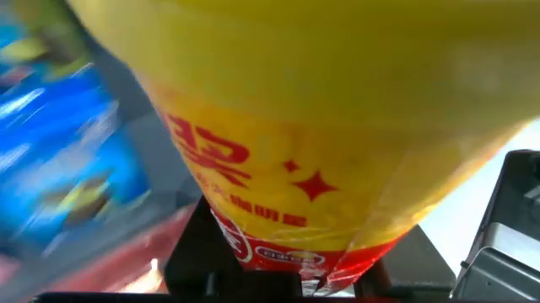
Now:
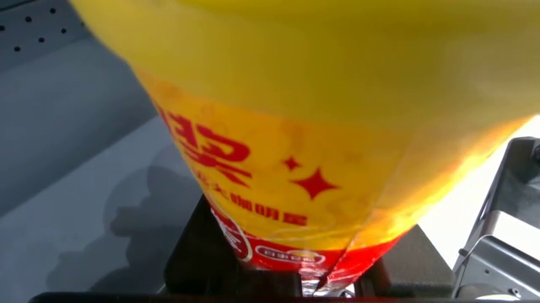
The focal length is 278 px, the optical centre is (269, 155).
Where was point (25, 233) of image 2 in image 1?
[158, 127]
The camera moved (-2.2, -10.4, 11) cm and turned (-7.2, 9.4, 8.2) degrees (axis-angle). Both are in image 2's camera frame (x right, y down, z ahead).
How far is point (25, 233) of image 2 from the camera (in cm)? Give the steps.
In image 1: (158, 127)
Lens distortion: small
Corrected for the turn = (158, 127) rotated by (7.2, -9.4, -8.2) degrees = (92, 109)
Shift in y = 109 − 233 = -124 px
Pixels from centre = 109 − 155 = -46 px
Depth = (focal length × move down − pixels from centre × move ahead) / shift = (278 × (-10.4) − (-46) × 11) / (-124) = (-2891.2 − (-506)) / (-124) = -2385.2 / (-124) = 19.2 cm
